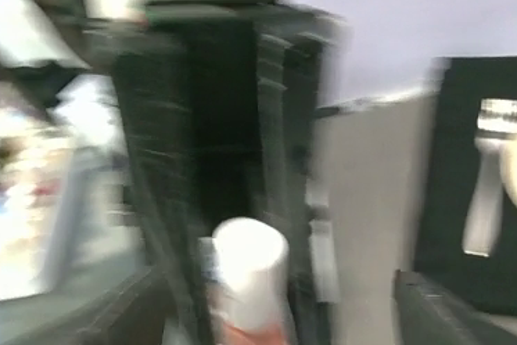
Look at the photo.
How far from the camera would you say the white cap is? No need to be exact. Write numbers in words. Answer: One hundred thirty-seven millimetres.
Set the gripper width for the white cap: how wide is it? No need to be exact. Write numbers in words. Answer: Seventeen millimetres.
